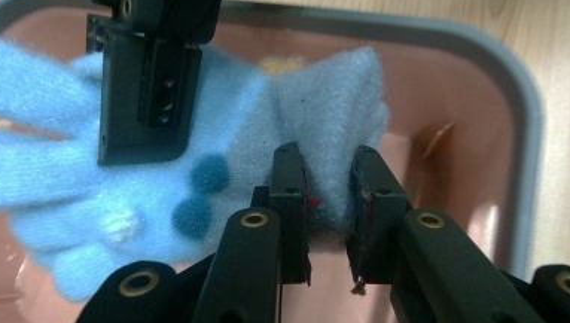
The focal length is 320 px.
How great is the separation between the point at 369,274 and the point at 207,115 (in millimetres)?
84

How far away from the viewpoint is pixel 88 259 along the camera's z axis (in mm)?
122

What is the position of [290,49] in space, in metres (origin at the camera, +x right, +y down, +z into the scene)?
(0.003, -0.052, 0.151)

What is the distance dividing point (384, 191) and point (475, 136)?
86 mm

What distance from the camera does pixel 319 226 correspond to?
8.8 centimetres

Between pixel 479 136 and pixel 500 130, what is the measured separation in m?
0.015

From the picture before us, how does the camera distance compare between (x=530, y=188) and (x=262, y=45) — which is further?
(x=262, y=45)

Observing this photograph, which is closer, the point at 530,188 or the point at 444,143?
the point at 530,188

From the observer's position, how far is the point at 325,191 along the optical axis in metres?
0.086

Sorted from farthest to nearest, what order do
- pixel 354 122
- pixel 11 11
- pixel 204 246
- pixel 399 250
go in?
pixel 11 11
pixel 204 246
pixel 354 122
pixel 399 250

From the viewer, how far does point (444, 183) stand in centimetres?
16.6

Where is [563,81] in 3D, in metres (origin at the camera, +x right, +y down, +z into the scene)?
(0.159, -0.046, 0.179)

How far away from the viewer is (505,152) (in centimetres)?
11.4

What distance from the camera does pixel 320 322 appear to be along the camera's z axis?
0.546ft

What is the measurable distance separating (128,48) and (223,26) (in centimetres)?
5.7

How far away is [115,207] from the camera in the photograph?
121 mm

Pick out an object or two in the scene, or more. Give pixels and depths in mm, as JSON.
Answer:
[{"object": "blue glove", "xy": [223, 152], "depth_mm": 117}]

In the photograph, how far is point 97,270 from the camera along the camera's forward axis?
4.80 inches
